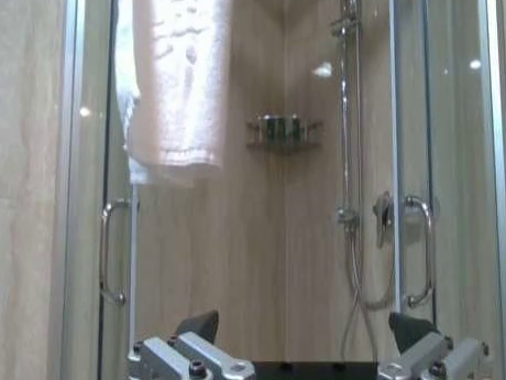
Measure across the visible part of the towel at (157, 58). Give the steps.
Physical span: about 15.5 cm
Endpoints: (116, 57), (229, 60)
Apparent span = sqrt((229 - 116)^2 + (60 - 57)^2) = 113 px
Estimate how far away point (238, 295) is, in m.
1.391
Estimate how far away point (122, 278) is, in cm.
71.2
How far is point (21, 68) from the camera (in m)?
0.990
